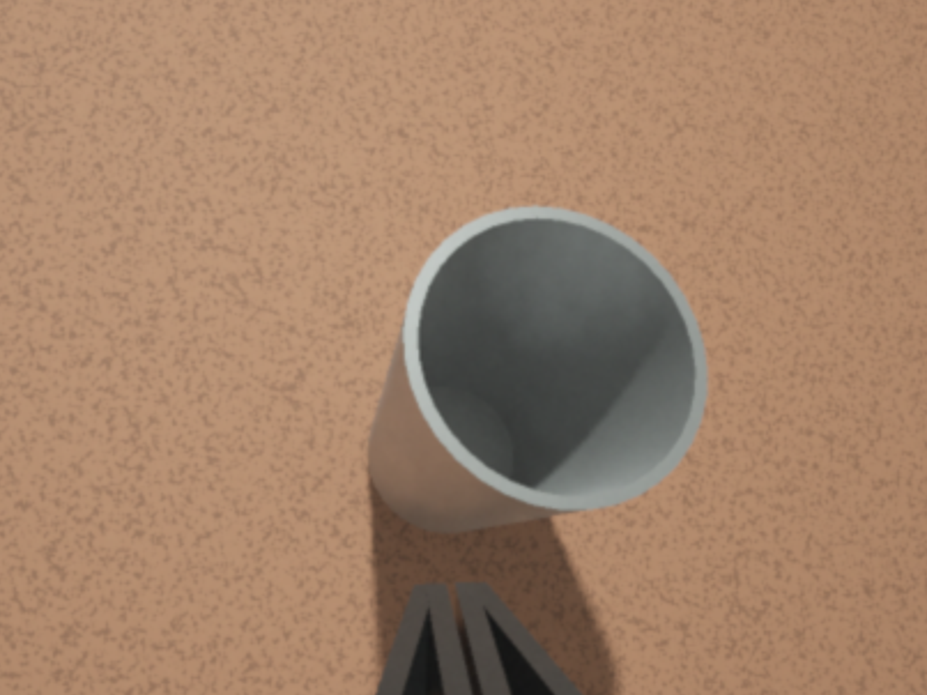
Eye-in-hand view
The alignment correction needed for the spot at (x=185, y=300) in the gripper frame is 0.065 m to the left and 0.009 m up.
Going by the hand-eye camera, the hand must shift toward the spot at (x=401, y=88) up.
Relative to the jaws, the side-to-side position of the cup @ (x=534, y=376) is 0.042 m to the right.
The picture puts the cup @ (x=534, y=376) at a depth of 0.272 m.
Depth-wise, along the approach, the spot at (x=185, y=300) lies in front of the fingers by 0.195 m.
